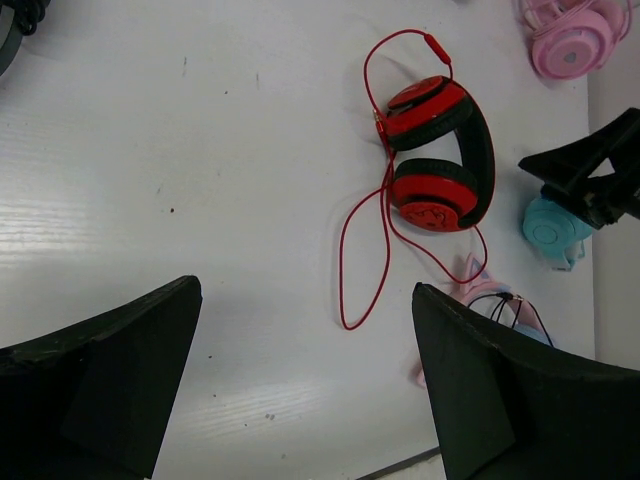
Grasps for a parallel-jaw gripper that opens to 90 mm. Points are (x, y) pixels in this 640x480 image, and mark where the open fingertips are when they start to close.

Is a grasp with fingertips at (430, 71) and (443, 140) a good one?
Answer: Yes

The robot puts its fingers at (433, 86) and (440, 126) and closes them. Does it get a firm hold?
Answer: No

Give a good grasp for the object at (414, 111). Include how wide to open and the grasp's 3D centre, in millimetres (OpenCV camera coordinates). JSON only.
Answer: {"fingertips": [[411, 78], [443, 145]], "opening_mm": 76, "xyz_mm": [109, -132, 394]}

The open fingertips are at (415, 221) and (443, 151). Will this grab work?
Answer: Yes

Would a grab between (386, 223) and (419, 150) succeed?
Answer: No

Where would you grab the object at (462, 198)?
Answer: [[435, 238], [447, 158]]

